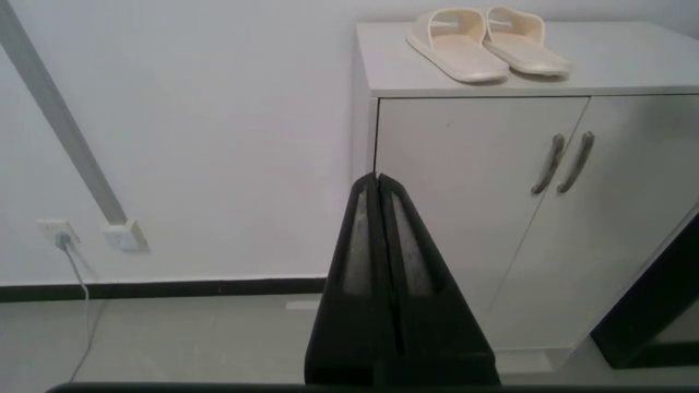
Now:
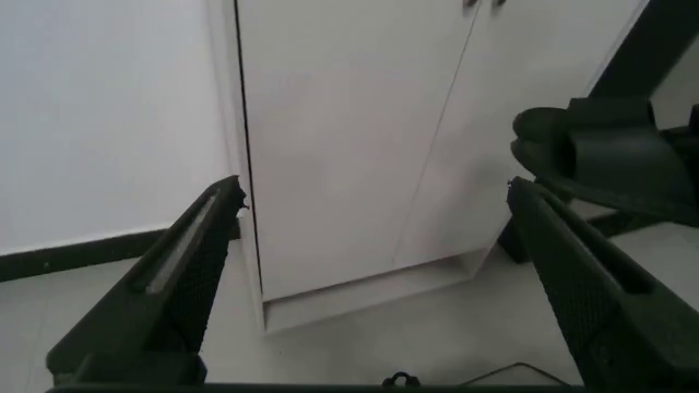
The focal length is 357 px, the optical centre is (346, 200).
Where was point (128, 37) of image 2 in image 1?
[306, 169]
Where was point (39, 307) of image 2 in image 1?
[216, 319]
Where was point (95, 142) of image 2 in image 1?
[271, 224]
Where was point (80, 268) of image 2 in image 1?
[241, 296]
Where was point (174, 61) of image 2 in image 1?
[330, 183]
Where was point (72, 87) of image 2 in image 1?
[267, 194]
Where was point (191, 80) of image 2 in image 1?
[338, 194]
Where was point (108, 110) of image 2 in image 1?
[283, 207]
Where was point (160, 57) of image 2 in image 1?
[322, 180]
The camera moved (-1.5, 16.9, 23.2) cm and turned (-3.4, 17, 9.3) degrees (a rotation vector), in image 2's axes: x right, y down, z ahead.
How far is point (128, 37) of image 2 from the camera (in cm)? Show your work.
In image 1: (306, 169)
Lens distortion: small
With the camera's turn undone = (306, 169) rotated by (3.4, -17, -9.3) degrees = (184, 161)
Shift in y = 161 - 37 = 124 px
Pixels from centre = 161 - 200 = -39 px
Depth = (focal length × move down - pixels from centre × move ahead) / shift = (357 × 16.9 - (-39) × 23.2) / 124 = (6033.3 - (-904.8)) / 124 = 6938.1 / 124 = 56.0 cm
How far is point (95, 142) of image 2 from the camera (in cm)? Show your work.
In image 1: (271, 224)
Lens distortion: small
With the camera's turn undone = (271, 224) rotated by (3.4, -17, -9.3) degrees = (154, 227)
Shift in y = 227 - 142 = 85 px
Pixels from centre = 227 - 200 = 27 px
Depth = (focal length × move down - pixels from centre × move ahead) / shift = (357 × 16.9 - 27 × 23.2) / 85 = (6033.3 - 626.4) / 85 = 5406.9 / 85 = 63.6 cm
